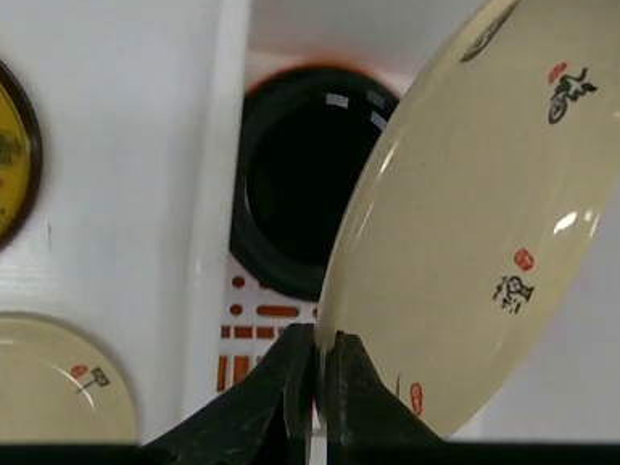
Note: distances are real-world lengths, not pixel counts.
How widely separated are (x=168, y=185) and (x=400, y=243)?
0.273m

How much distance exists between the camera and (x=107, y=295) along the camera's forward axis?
0.403m

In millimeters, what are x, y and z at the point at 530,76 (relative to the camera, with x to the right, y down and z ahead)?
(63, -44, 180)

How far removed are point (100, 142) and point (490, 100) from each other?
0.943 ft

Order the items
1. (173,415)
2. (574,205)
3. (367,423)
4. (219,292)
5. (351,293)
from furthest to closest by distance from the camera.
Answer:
(173,415) > (219,292) > (574,205) > (351,293) > (367,423)

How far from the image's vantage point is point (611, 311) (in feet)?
1.237

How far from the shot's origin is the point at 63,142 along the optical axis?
0.392 m

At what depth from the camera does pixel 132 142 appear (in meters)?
0.406

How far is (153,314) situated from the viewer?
1.354 ft

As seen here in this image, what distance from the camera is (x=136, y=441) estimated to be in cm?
40.0

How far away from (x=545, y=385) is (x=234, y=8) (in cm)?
31.5

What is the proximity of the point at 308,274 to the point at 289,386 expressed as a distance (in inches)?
11.73

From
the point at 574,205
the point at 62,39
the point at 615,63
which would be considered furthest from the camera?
the point at 62,39

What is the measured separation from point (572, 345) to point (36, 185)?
13.55 inches

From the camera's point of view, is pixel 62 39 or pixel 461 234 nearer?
pixel 461 234

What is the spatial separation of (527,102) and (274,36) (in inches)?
8.48

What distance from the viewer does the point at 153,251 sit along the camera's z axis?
0.412 m

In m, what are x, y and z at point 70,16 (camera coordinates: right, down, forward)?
(-0.142, -0.128, 0.392)

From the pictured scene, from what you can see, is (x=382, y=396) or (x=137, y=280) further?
(x=137, y=280)

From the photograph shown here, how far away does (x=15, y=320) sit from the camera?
37.5 centimetres

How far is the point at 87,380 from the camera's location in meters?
0.393

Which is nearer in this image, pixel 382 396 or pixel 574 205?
pixel 382 396

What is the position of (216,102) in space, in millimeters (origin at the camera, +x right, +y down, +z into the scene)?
(-37, -51, 257)
